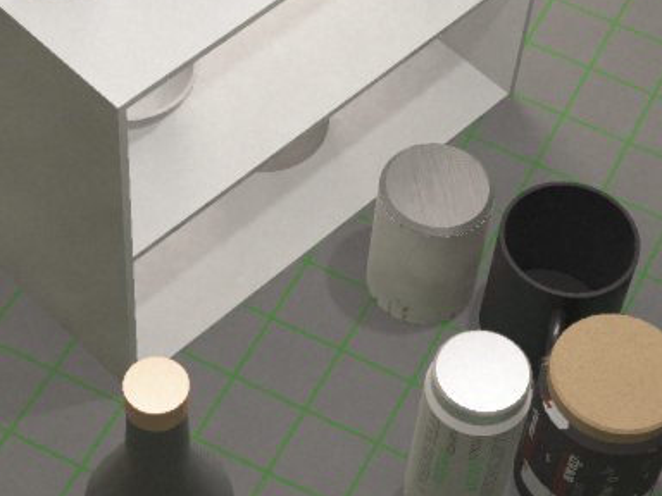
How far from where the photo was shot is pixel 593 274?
1250 millimetres

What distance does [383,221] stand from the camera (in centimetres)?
117.6

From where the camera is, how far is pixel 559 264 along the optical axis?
1.26 m

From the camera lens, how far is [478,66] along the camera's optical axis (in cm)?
136.4

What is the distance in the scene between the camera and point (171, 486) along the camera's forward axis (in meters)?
0.90

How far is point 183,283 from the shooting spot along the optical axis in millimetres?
1243

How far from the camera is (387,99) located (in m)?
1.35

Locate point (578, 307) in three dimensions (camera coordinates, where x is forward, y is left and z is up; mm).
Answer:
(1151, -154, -37)

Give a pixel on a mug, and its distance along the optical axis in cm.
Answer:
(561, 257), 125.6 cm

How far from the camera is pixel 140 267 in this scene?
1.25 metres

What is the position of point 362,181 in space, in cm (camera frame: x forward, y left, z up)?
(130.1, -2.2, 4.6)

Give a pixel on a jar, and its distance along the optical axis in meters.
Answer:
(468, 433), 1.043 meters
